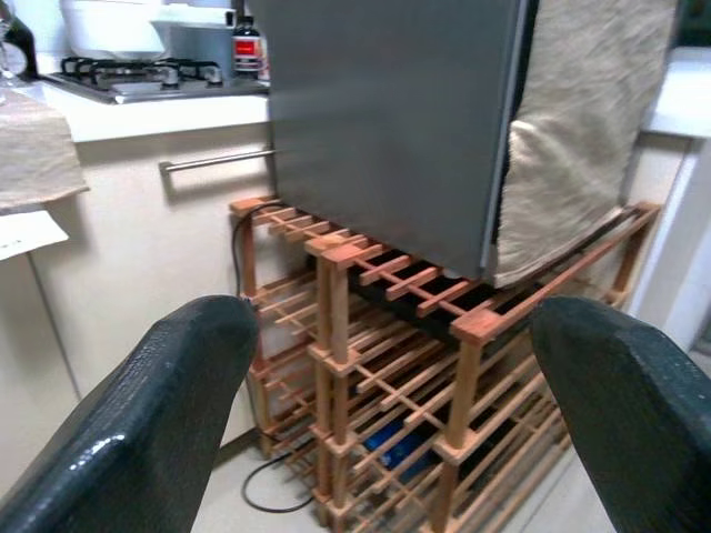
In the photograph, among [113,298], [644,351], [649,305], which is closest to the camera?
[644,351]

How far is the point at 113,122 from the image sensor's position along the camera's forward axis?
0.56 meters

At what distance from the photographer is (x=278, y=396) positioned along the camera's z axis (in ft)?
3.02

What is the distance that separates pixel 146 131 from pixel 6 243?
0.21 m

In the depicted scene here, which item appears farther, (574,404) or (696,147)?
(696,147)

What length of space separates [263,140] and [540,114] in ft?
1.55

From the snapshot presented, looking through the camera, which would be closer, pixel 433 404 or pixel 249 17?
pixel 433 404

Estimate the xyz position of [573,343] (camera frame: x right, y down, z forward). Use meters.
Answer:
(0.040, 0.014, 0.086)

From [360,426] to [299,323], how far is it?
8.19 inches

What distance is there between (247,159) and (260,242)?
0.471 ft

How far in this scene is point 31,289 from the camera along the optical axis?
56.0cm

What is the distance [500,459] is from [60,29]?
1.12 metres

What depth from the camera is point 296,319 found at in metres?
0.76

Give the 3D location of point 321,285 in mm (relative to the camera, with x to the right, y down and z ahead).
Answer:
(-55, 20, 617)

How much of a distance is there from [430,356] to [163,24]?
0.77 metres

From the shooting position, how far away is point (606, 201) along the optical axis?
0.61 meters

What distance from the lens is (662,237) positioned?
80.5 centimetres

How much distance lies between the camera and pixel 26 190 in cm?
49.4

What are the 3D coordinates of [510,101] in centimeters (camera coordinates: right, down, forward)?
(13.6, -15.7, 41.7)

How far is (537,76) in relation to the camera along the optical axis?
40.1 cm

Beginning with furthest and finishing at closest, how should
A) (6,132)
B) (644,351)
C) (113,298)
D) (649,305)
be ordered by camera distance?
1. (649,305)
2. (113,298)
3. (6,132)
4. (644,351)

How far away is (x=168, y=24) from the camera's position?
0.83 metres

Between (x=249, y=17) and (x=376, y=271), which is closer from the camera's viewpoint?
(x=376, y=271)
